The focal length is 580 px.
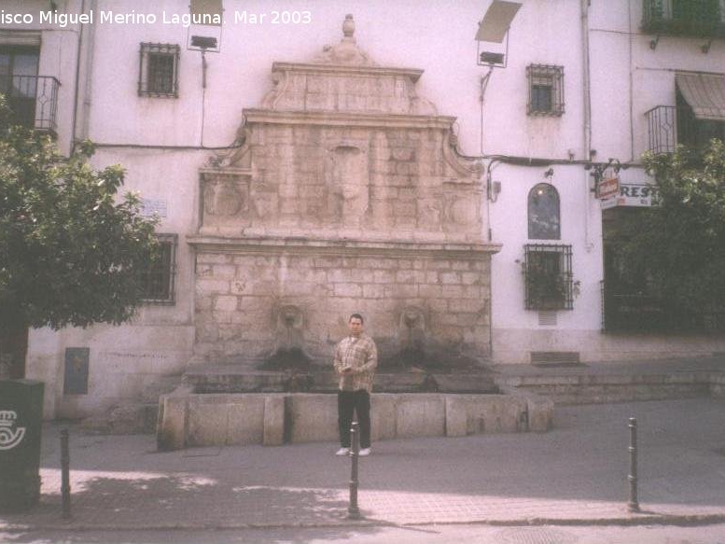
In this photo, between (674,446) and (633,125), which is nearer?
(674,446)

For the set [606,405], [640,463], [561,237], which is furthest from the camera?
[561,237]

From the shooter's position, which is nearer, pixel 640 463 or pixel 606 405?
pixel 640 463

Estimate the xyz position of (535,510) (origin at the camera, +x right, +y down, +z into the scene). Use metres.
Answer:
(1.71, 2.36, 5.73)

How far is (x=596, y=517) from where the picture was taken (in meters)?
5.52

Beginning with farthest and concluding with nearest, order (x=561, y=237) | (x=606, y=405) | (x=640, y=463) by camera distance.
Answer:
(x=561, y=237) > (x=606, y=405) > (x=640, y=463)

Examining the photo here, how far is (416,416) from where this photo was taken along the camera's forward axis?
873cm

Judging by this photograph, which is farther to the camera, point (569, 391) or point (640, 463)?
point (569, 391)

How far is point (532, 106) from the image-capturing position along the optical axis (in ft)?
43.1

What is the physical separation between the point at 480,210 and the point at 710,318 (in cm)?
579

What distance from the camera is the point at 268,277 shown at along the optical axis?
11769 mm

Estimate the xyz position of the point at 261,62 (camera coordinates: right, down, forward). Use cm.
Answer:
(-218, -454, 1250)

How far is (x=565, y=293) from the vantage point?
12725 mm

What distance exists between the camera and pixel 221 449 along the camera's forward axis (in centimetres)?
813

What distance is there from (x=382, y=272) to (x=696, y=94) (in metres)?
8.48

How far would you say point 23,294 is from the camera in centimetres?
611

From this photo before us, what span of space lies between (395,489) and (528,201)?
8.36 meters

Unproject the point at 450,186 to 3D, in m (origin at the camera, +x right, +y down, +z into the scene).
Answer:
(1.90, -1.86, 12.54)

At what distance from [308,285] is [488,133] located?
5.26 metres

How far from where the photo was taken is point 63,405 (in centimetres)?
1135

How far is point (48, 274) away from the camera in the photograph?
5983 millimetres

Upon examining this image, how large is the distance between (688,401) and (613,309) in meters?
2.60

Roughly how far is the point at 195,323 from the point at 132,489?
544 cm
